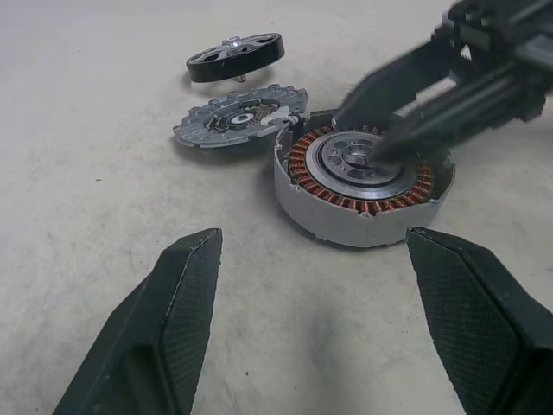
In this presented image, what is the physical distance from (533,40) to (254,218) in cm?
13.5

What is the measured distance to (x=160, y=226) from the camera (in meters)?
0.167

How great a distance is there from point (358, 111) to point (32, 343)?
6.89 inches

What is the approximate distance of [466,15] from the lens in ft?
0.514

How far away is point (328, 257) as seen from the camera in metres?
0.158

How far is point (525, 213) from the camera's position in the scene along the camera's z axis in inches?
7.09

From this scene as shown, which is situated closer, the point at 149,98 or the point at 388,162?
the point at 388,162

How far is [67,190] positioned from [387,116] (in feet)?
0.580

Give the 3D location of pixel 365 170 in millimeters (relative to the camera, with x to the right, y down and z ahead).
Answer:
(42, -19, 162)

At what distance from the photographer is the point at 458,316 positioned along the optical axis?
2.92 inches

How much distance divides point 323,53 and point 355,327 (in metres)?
0.258

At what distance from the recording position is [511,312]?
0.060 m

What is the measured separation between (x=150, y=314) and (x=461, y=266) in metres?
0.064

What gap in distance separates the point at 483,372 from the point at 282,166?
0.411ft

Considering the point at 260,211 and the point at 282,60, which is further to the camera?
the point at 282,60

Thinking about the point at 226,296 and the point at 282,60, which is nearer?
the point at 226,296

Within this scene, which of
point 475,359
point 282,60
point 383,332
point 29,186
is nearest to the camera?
point 475,359

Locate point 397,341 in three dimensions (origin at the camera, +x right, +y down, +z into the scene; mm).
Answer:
(46, 51, 132)

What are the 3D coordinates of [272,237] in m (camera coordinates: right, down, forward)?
(-0.002, 0.013, 0.164)

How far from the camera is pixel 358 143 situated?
175 mm

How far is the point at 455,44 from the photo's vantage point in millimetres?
171

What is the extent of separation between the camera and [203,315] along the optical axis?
0.083 meters

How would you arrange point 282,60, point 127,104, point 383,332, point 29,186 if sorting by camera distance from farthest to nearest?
1. point 282,60
2. point 127,104
3. point 29,186
4. point 383,332
